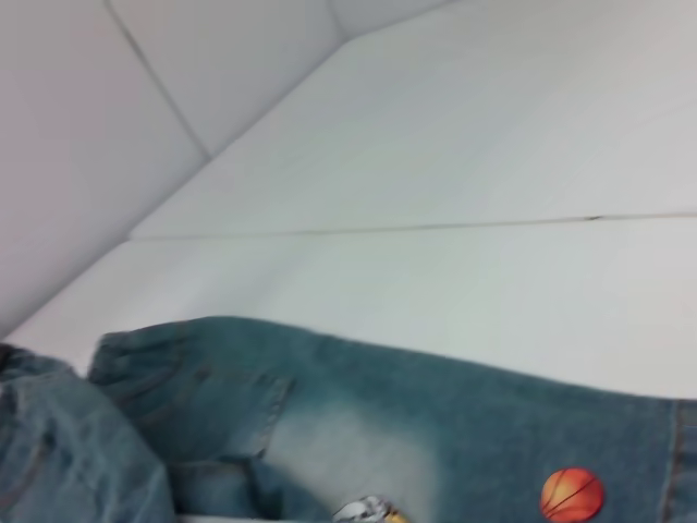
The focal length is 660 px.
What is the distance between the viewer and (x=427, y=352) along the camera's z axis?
426 mm

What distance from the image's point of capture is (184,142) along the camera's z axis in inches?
42.18

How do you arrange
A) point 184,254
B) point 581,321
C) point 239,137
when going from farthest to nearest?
1. point 239,137
2. point 184,254
3. point 581,321

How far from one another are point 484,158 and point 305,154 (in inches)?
13.88

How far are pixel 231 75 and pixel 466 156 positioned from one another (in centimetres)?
61.3

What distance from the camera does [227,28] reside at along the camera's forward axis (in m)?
1.103

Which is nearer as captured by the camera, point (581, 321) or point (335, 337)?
point (581, 321)

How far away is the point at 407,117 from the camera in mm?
820

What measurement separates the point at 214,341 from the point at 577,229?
304mm

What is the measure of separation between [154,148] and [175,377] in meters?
0.585

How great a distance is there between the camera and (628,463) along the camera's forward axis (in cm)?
29.4

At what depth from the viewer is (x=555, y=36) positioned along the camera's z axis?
786 mm

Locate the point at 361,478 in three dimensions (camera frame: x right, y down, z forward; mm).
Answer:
(3, 118, 362)

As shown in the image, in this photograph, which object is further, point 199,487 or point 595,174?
point 595,174

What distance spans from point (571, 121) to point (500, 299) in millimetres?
238

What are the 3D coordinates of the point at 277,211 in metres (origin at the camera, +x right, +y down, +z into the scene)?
(-0.094, -0.061, 0.785)

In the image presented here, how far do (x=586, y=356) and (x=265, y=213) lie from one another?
516 mm

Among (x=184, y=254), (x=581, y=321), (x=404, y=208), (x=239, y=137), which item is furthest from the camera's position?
(x=239, y=137)

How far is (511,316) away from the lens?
0.415 meters

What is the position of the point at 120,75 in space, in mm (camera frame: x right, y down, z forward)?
(-349, -278, 988)

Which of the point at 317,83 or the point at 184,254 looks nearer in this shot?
the point at 184,254

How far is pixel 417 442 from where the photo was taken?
0.364 meters

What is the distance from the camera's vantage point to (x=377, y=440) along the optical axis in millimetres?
380
